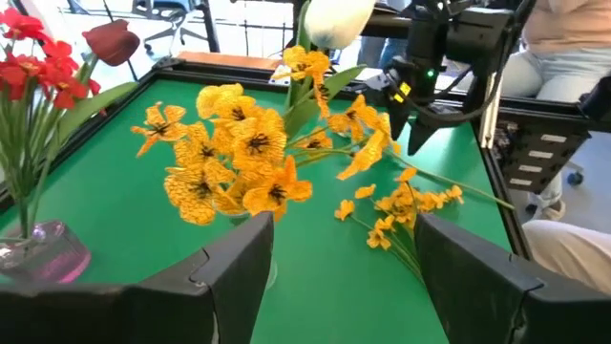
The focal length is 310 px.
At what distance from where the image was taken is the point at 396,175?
0.52 metres

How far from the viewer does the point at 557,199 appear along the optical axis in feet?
4.78

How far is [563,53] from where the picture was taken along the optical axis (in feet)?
3.87

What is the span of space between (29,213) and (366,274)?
380mm

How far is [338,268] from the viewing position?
0.40m

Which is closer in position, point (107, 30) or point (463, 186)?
point (107, 30)

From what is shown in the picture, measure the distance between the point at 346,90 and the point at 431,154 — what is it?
0.789ft

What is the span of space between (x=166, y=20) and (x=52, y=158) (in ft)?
9.35

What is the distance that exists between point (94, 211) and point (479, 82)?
713 millimetres

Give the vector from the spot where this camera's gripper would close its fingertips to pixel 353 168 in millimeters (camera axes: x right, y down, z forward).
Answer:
(16, -23, 69)

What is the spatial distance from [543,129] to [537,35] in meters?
0.85

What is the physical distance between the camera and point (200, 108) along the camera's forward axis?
21.4 cm

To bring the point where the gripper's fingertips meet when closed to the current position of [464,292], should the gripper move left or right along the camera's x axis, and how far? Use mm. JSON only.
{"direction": "right", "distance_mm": 28}

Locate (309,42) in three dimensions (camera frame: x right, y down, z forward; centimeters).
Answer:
(0.1, -8.4, 19.5)

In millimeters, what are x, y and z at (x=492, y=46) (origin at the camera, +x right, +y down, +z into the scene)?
(225, -157, 375)

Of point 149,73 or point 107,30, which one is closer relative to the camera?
point 107,30

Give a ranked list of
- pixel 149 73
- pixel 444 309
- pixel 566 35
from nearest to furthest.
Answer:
pixel 444 309
pixel 149 73
pixel 566 35

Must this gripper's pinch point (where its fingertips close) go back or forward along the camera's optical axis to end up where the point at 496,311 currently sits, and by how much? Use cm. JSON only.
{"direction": "back", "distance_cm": 4.7}

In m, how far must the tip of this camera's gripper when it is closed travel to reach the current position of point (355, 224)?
0.35

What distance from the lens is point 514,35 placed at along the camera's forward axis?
40.4 cm

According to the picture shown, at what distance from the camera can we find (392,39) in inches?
37.27

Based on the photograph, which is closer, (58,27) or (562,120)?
(562,120)

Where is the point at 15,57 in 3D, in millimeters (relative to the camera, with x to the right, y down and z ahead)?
(-252, -101, 264)

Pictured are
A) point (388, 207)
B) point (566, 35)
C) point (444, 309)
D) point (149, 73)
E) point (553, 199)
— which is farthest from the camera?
point (553, 199)

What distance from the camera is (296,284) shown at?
37.9 centimetres

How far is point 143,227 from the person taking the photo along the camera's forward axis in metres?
0.43

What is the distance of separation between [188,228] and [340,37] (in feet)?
1.14
